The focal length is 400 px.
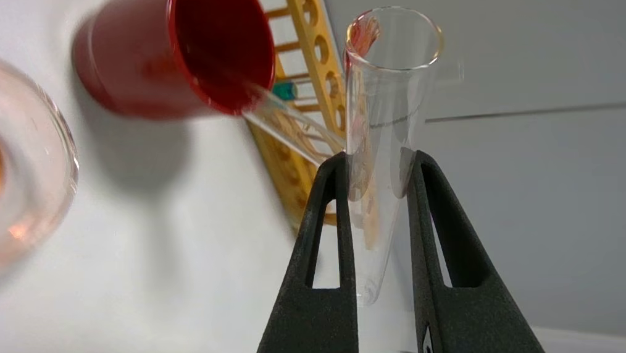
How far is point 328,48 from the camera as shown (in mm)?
324

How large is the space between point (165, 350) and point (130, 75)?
188 mm

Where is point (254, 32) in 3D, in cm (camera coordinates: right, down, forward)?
(-3.6, -9.0, 25.5)

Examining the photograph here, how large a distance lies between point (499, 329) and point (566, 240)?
55.7 cm

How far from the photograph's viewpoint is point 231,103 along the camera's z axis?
0.237m

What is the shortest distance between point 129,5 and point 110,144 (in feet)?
0.291

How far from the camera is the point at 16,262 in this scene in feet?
0.704

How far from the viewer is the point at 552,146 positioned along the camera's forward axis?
0.474 meters

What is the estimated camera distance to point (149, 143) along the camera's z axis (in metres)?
0.283

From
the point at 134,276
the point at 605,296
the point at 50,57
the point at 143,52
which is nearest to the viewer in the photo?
the point at 143,52

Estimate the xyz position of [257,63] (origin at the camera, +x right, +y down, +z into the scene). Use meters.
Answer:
(-0.035, -0.072, 0.260)

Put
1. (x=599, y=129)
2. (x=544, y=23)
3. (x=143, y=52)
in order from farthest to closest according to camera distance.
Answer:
(x=599, y=129) → (x=544, y=23) → (x=143, y=52)

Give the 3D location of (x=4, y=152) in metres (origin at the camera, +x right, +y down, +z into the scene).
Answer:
(-0.153, -0.012, 0.212)

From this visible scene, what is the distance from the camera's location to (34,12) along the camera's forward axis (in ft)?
0.740

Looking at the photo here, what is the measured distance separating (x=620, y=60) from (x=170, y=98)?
443mm

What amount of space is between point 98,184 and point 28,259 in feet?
0.178

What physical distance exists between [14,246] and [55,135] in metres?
0.062

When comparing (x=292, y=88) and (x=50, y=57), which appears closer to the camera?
(x=50, y=57)

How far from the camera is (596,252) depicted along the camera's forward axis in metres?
0.523

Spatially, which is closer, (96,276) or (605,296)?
(96,276)

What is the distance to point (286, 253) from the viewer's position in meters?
0.420

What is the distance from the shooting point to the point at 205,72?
0.924 ft

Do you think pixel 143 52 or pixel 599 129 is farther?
pixel 599 129
